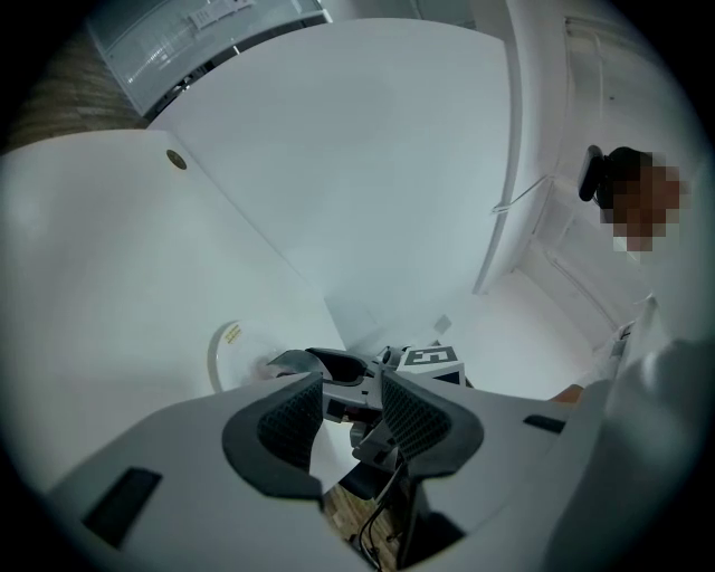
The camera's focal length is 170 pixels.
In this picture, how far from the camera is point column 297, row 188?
The estimated depth of point column 297, row 188 from the camera is 462 millimetres.

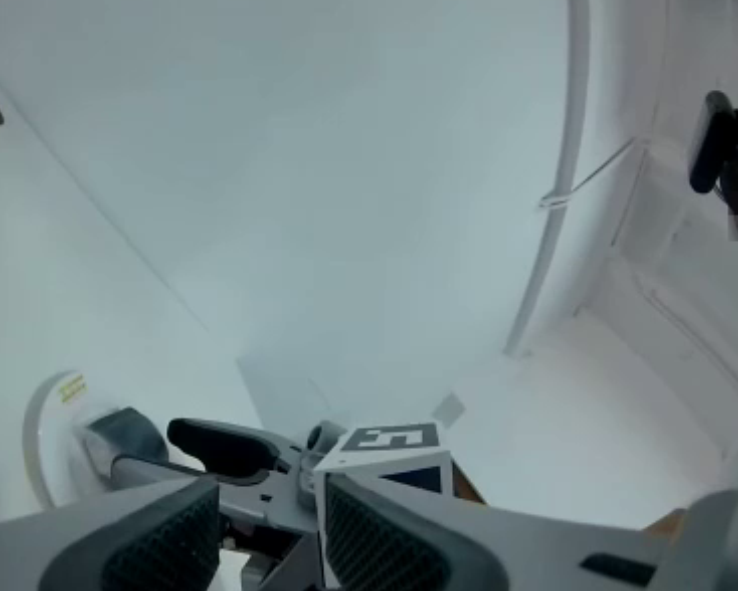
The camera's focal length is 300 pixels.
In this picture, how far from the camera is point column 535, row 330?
The estimated depth of point column 535, row 330 from the camera is 2120 millimetres.

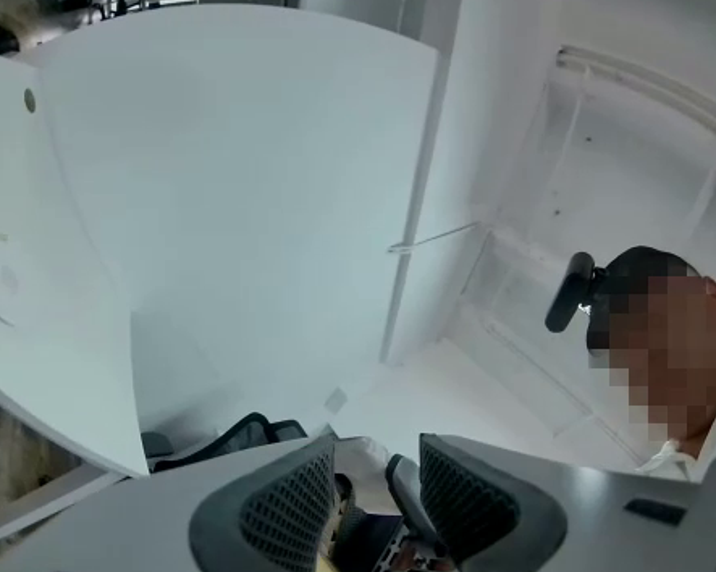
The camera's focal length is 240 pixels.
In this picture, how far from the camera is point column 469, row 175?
The estimated depth of point column 469, row 175 from the camera is 1457 millimetres.

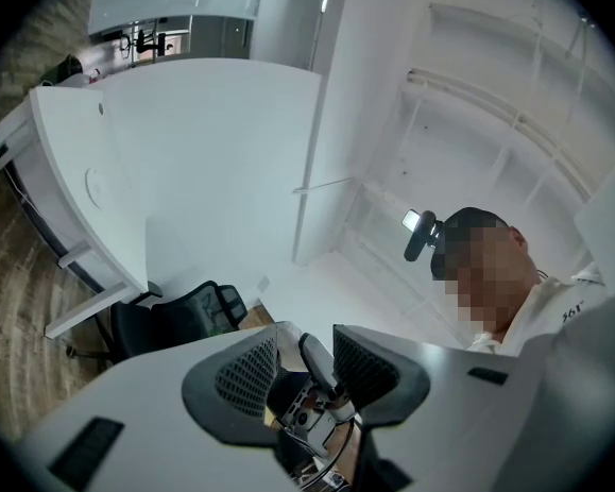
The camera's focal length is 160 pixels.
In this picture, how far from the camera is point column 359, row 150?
The estimated depth of point column 359, row 150 from the camera is 1733 millimetres.

